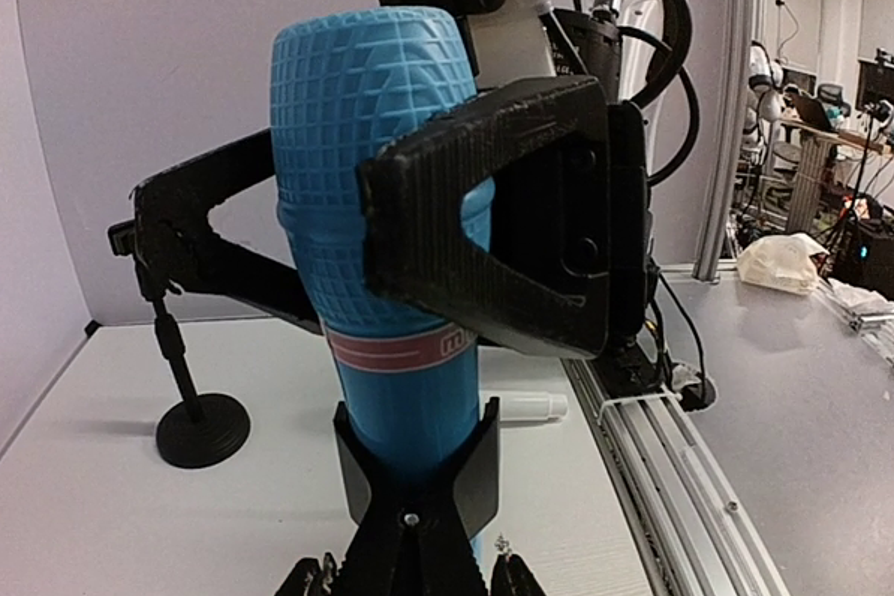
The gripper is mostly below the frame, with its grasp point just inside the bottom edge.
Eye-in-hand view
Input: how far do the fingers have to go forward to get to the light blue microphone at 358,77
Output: 2.6 centimeters.
